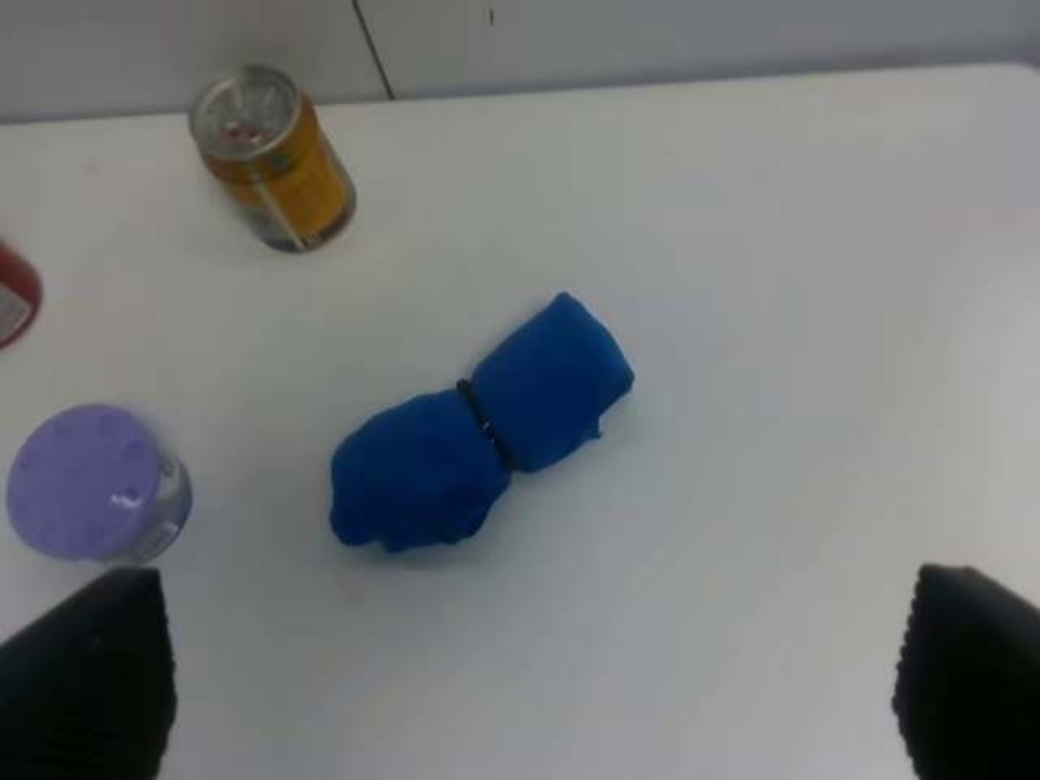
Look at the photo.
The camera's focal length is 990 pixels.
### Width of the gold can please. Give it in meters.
0.059

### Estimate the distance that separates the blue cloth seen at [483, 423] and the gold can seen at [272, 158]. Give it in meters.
0.171

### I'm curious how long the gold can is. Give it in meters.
0.102

